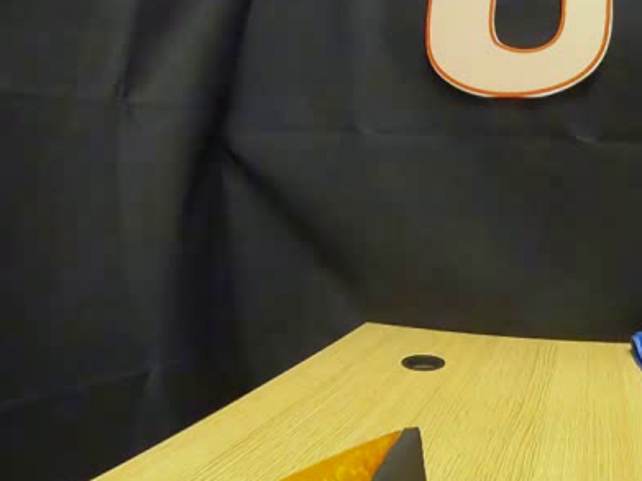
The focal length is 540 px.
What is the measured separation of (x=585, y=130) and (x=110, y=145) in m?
0.67

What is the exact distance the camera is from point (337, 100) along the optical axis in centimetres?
82.2

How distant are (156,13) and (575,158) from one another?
26.77 inches

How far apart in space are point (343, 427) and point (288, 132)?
0.56m

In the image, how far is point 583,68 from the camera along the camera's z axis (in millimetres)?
605

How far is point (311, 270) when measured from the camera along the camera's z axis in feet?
2.90

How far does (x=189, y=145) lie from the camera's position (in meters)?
0.82

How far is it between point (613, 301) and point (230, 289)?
642 millimetres

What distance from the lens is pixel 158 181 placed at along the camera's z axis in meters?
0.78

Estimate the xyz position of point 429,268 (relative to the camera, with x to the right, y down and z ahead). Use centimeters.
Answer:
(16.3, 4.8, 78.4)

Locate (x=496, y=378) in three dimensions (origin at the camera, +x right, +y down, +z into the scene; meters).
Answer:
(0.196, 0.188, 0.577)

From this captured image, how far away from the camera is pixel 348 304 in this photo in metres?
0.87

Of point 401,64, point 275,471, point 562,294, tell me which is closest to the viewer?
point 275,471

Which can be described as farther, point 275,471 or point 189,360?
point 189,360

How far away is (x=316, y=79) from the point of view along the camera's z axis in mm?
836

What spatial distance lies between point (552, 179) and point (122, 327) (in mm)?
668

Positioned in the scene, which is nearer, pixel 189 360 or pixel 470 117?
pixel 470 117

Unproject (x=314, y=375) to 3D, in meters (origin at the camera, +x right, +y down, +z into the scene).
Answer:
(-0.017, 0.180, 0.620)

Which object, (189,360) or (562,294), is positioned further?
(189,360)

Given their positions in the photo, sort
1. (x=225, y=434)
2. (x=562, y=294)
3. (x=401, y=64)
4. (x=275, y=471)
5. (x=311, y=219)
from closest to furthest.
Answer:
(x=275, y=471) → (x=225, y=434) → (x=562, y=294) → (x=401, y=64) → (x=311, y=219)

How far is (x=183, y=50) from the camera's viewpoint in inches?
30.74

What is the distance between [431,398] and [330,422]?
0.392ft

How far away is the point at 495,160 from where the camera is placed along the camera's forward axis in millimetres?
701
